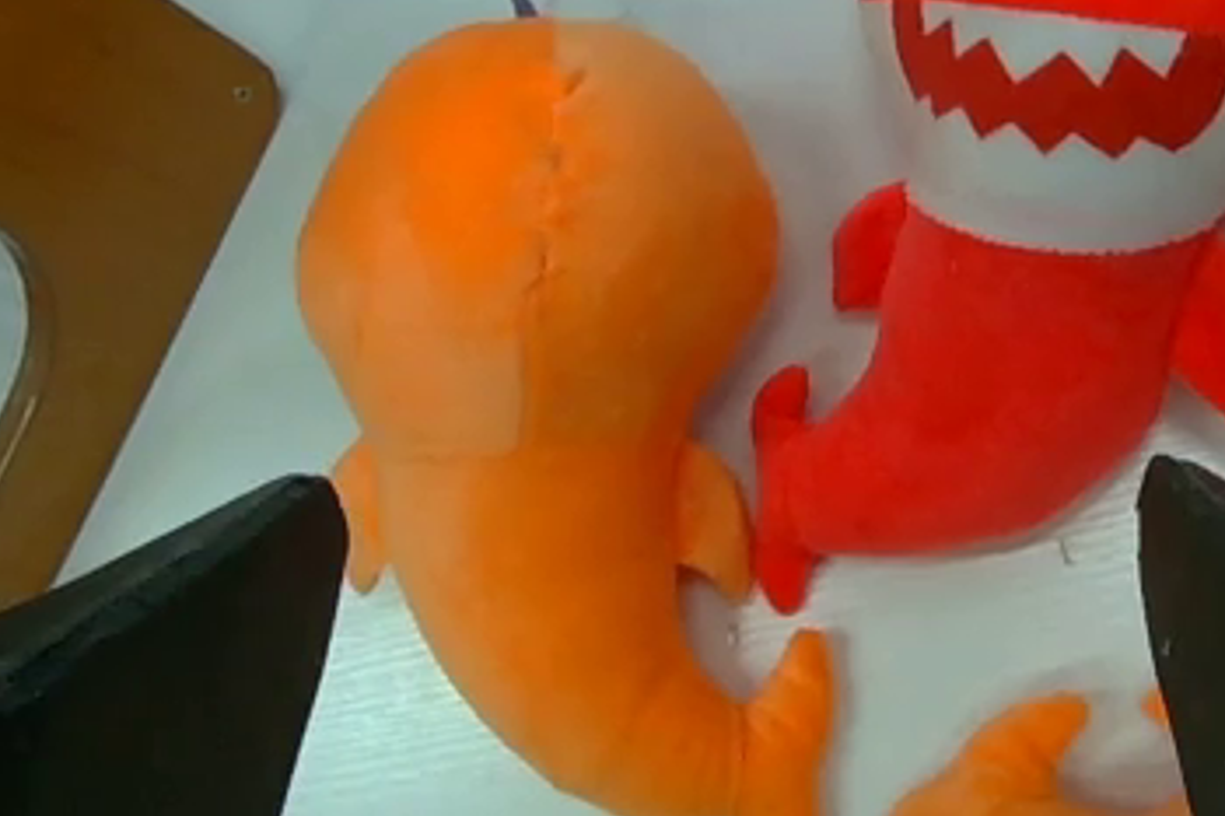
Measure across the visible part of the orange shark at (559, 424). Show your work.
Actual size: about 19.6 cm
Edges: (509, 19), (607, 811)
Size in pixels = sqrt((607 - 509)^2 + (811 - 19)^2) = 798 px
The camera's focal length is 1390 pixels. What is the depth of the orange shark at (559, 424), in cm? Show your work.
Distance = focal length * actual size / size in pixels = 1390 * 19.6 / 798 = 34.1 cm
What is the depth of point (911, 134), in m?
0.324
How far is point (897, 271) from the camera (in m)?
0.335
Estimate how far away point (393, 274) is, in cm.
31.8
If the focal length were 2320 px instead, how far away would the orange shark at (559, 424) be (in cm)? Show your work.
Distance = focal length * actual size / size in pixels = 2320 * 19.6 / 798 = 57.0 cm
